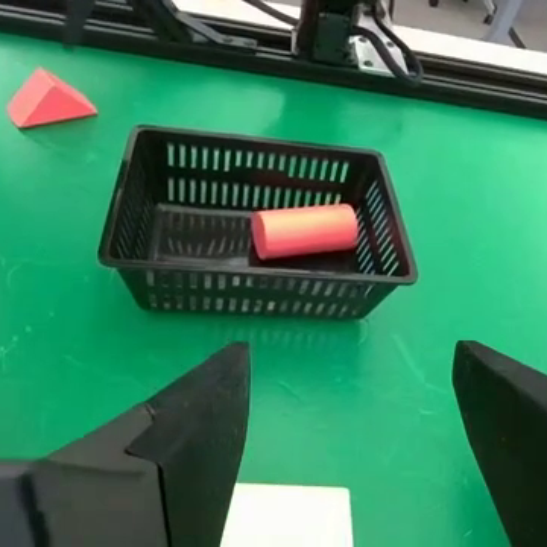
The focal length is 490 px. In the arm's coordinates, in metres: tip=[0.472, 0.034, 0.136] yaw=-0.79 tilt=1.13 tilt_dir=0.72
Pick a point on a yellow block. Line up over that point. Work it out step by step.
Yellow block: at (284, 514)
Spot straight below the gripper: (300, 514)
Gap right in the image ~ -0.005 m
Gap up in the image ~ -0.001 m
Image right, in the arm's axes = (cos(yaw), sin(yaw)) = (cos(-0.79), sin(-0.79)) = (0.704, -0.710)
Image up, in the arm's axes = (-sin(yaw), cos(yaw)) = (0.710, 0.704)
Move = gap right * image right + gap up * image up = -0.005 * (0.704, -0.710) + (-0.001) * (0.710, 0.704) = (-0.004, 0.003) m
Target = tip + move = (0.472, 0.034) + (-0.004, 0.003) = (0.468, 0.037) m
Length of the move = sqrt((-0.004)**2 + 0.003**2) = 0.005 m
Lined up before the move (within 0.02 m)? 0.005 < 0.02, so yes
